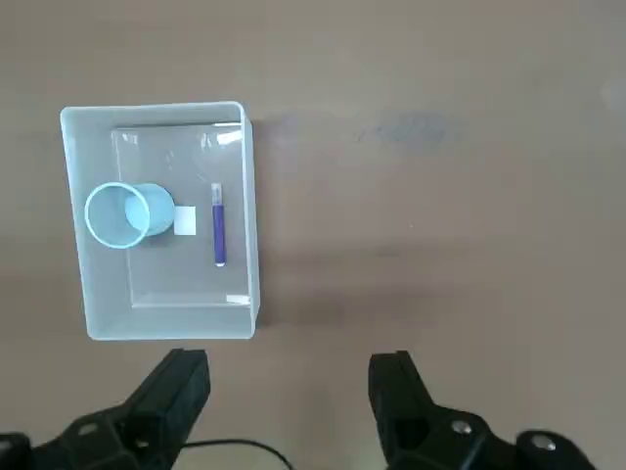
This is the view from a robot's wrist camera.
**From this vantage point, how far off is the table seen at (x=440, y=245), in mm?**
About 607 mm

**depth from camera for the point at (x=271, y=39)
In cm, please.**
About 56.2 cm

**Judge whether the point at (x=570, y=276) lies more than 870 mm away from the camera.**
No

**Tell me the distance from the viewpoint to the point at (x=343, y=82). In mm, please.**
About 570 mm

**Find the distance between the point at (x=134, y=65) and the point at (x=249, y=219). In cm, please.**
About 30.4 cm

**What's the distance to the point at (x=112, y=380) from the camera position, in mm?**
About 658 mm

